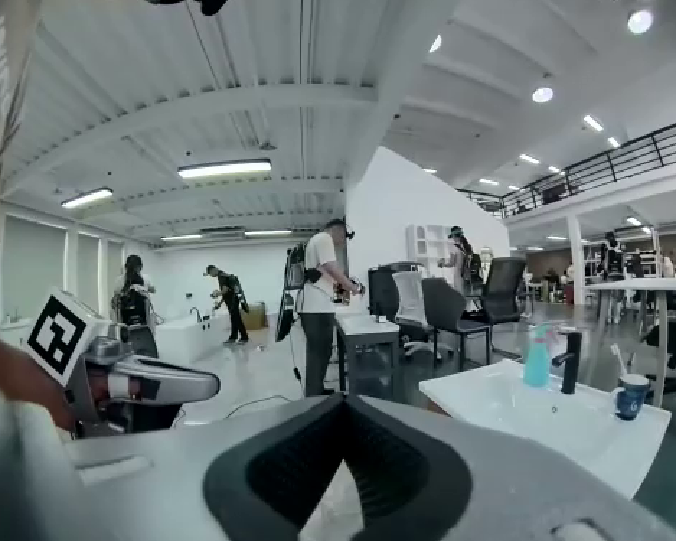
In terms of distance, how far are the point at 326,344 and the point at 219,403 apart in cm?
128.3

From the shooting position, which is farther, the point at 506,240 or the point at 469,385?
the point at 506,240

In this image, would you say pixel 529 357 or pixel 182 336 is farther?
pixel 182 336

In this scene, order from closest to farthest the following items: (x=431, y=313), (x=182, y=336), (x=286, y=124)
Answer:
1. (x=431, y=313)
2. (x=286, y=124)
3. (x=182, y=336)

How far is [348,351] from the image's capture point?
4.678 feet

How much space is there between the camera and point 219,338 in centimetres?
390.6

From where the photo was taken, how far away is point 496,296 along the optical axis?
1.66 meters

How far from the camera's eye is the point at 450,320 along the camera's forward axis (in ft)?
4.77

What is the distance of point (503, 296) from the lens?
167.3 cm

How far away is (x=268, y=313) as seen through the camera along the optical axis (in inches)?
194.14

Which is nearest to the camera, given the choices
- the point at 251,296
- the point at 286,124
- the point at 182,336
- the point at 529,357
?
the point at 529,357

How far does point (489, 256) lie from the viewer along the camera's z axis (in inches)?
163.24

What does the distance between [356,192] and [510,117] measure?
5874 mm

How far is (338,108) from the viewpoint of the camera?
6.345 feet

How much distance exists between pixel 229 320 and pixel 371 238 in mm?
3438

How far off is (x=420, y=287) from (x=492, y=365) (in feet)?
4.20

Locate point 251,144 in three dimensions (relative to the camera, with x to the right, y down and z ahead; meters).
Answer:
(-1.019, -1.498, 2.350)

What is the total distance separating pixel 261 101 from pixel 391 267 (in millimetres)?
2172

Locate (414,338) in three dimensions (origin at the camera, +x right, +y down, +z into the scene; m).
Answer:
(0.925, 0.811, 2.467)

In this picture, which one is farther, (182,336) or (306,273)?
(182,336)

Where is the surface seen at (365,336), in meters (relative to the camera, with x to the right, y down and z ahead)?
(0.186, 0.449, 1.428)

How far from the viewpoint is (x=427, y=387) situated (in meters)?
0.59

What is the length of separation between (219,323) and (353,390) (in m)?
3.59
